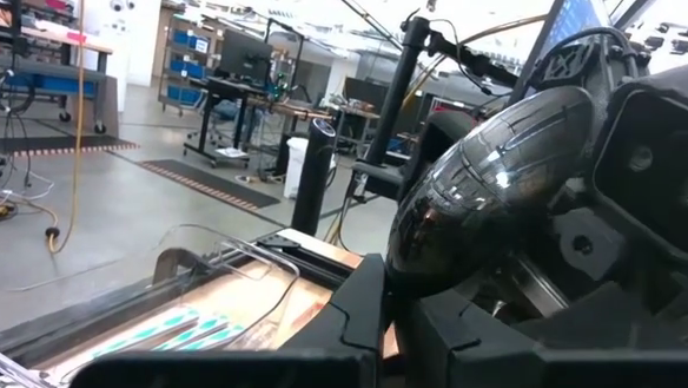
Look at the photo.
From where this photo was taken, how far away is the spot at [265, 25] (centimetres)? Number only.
531.9
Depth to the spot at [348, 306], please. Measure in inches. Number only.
2.9
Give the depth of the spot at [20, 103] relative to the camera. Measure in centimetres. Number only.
306.5
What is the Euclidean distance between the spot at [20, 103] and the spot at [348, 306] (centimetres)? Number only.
400.2
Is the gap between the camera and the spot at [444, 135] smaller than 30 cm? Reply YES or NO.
YES.
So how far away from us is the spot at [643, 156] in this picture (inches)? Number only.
4.3
